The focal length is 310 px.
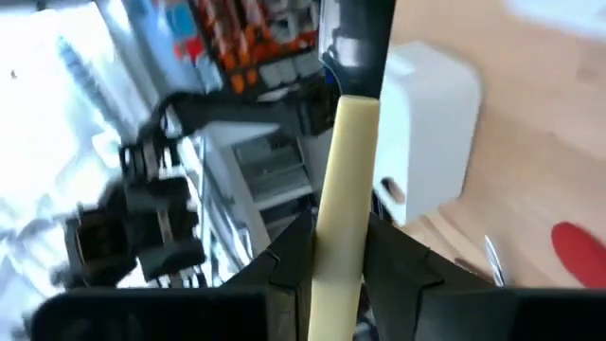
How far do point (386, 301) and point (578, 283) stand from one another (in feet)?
0.94

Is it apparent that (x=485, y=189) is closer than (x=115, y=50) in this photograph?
Yes

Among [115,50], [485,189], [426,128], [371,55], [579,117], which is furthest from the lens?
[115,50]

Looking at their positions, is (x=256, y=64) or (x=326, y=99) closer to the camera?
(x=326, y=99)

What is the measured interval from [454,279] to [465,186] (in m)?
0.35

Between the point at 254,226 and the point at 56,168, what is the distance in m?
3.01

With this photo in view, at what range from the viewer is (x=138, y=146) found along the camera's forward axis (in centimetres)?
31.6

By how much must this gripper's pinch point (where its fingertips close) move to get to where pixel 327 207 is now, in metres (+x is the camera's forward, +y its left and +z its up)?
(-0.017, 0.004, 0.008)

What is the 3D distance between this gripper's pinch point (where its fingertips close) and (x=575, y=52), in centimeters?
21.0

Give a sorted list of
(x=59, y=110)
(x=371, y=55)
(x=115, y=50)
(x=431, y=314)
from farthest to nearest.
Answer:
(x=115, y=50), (x=59, y=110), (x=371, y=55), (x=431, y=314)

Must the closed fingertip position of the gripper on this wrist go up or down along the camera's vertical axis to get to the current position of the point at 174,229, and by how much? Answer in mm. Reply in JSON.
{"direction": "down", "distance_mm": 37}

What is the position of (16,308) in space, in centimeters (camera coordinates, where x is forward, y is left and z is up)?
(226.9, 212.7, -99.6)

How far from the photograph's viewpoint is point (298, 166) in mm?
5312

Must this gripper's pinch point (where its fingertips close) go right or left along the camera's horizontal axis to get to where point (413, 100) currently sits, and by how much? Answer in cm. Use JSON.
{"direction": "right", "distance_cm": 8.5}

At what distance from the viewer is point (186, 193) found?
11.88 inches

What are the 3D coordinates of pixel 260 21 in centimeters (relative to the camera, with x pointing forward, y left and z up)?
(199.8, 28.2, 99.2)

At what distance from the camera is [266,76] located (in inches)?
102.05

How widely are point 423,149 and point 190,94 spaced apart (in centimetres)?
46.6

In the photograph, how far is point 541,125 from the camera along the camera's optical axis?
0.24 metres

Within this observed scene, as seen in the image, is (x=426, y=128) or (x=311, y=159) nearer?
(x=426, y=128)

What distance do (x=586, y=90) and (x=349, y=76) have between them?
0.20m

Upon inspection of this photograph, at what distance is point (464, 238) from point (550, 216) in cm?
16.0

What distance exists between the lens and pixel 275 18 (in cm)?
197.2

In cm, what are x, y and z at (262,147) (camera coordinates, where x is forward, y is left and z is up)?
(511.8, 68.5, 43.5)

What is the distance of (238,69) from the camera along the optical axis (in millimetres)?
2414

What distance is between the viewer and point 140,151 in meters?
0.32

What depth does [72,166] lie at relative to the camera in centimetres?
312.9
